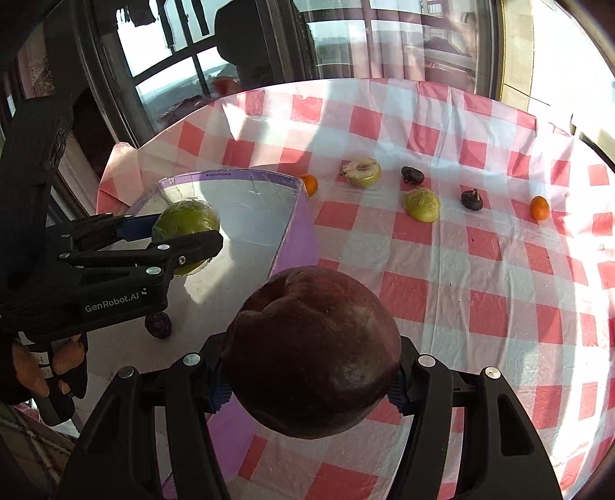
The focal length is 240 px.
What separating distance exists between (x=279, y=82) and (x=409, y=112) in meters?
0.271

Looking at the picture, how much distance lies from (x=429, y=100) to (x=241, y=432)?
1.678ft

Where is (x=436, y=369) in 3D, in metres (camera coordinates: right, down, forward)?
(0.045, 0.040, 0.068)

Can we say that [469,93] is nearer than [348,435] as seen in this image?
No

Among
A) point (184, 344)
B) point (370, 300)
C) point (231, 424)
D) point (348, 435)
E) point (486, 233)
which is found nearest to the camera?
point (370, 300)

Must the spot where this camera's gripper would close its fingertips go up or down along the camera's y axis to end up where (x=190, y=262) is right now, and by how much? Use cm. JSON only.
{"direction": "up", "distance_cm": 3.2}

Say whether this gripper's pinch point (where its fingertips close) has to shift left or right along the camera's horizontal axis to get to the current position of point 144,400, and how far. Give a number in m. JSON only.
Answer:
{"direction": "left", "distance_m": 0.059}

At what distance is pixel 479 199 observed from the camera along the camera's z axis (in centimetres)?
29.9

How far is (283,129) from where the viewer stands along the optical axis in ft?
1.336

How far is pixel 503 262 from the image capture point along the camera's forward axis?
248mm

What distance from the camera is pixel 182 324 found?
0.274 meters

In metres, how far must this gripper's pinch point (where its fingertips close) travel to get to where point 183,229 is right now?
0.102

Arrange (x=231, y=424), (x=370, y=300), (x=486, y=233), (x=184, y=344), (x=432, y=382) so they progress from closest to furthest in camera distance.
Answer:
(x=432, y=382), (x=370, y=300), (x=231, y=424), (x=184, y=344), (x=486, y=233)

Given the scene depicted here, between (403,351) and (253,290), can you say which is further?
(253,290)

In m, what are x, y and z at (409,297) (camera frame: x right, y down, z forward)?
(0.115, 0.048, 0.250)

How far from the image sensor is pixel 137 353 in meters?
0.252

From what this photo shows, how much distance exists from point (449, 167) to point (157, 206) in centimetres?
51.3

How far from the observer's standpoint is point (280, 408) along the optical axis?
0.064 metres

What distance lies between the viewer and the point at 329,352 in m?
0.067

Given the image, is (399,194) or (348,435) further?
(399,194)

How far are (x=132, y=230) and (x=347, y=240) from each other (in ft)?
0.834

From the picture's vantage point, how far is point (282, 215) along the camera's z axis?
0.900 feet

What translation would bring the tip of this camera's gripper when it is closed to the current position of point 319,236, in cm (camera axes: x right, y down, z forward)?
(1.4, -6.3, 20.0)

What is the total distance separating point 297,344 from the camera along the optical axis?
6.8 centimetres

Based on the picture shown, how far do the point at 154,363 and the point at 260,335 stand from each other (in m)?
0.279

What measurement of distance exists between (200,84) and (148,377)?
2.461 meters

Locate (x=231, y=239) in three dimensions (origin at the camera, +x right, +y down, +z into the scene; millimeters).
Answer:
(-119, -25, 350)
